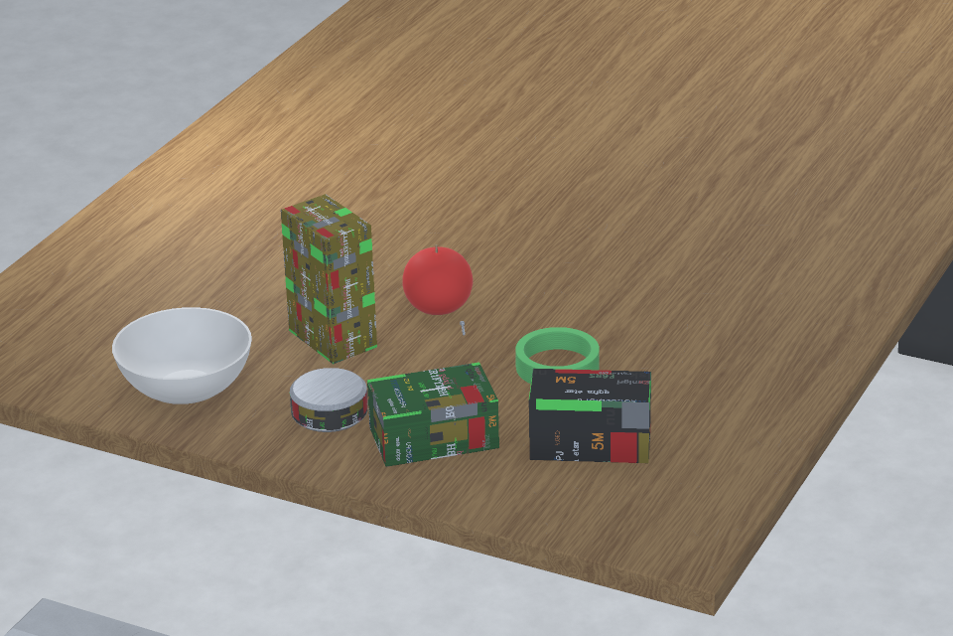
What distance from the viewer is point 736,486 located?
2755 mm

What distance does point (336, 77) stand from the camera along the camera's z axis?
3639 millimetres

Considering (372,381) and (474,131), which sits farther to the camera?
(474,131)

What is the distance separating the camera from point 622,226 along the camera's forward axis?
325.0cm

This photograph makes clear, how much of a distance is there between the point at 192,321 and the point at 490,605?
869mm

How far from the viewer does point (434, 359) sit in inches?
117.69

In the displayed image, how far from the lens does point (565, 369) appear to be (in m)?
2.92

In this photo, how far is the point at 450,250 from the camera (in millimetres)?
3055

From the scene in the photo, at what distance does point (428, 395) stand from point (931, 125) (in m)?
0.99

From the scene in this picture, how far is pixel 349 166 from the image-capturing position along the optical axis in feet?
11.17

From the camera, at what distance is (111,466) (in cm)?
400.3

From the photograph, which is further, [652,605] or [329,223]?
[652,605]

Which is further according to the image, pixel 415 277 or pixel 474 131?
pixel 474 131

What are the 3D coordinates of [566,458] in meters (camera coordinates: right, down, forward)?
(0.096, 0.150, 2.801)

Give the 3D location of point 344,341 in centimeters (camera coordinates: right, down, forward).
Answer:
(-15.0, 2.7, 298.0)

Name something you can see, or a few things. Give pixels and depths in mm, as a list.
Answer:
- box (590, 415): 2771 mm

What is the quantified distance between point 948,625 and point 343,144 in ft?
3.49

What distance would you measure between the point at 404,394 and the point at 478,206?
0.55 meters
